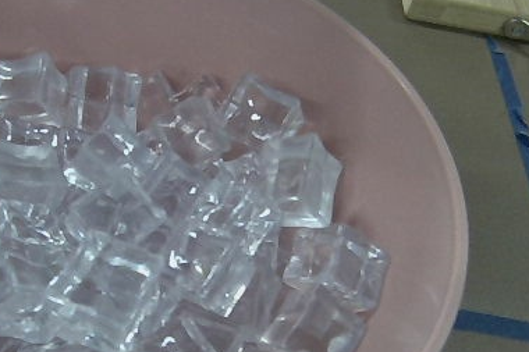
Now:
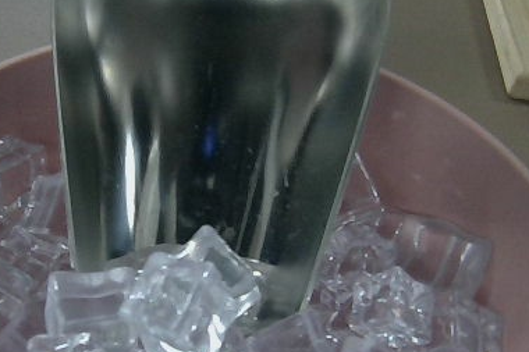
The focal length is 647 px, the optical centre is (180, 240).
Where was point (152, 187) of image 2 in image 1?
moved
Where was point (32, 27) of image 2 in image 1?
out of view
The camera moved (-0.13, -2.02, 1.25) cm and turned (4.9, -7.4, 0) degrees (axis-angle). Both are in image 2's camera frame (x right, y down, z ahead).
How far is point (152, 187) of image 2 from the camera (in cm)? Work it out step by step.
Same point in image 1: it moved, so can't triangulate
Depth ≈ 19.5 cm
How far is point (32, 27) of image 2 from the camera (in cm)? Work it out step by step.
Same point in image 1: out of view, so can't triangulate
Depth ≈ 40.5 cm
